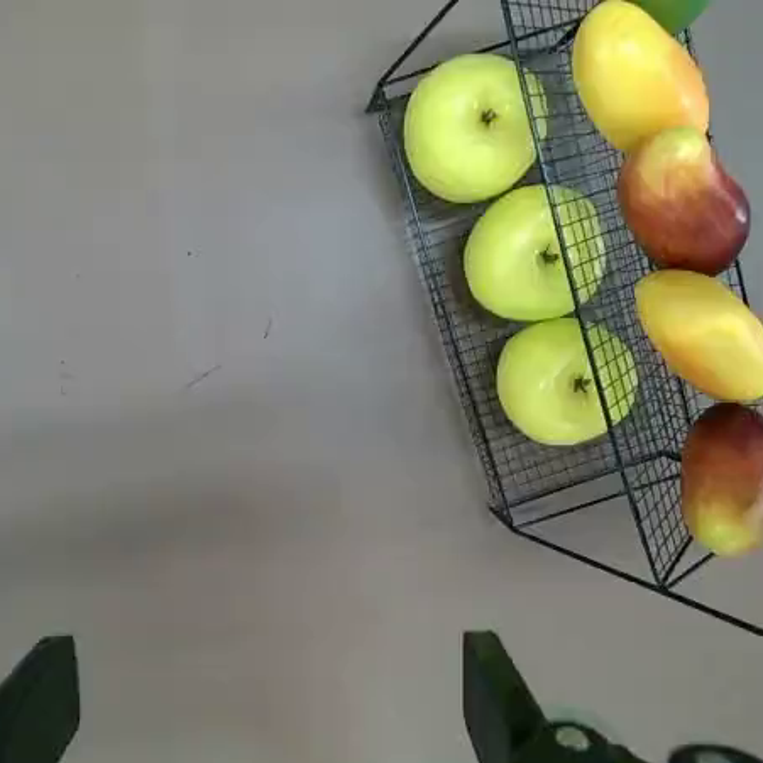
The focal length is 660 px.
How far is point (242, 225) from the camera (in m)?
0.590
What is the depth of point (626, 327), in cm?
58.6
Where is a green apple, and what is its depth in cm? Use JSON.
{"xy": [469, 144], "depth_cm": 48.8}
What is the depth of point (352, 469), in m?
0.620
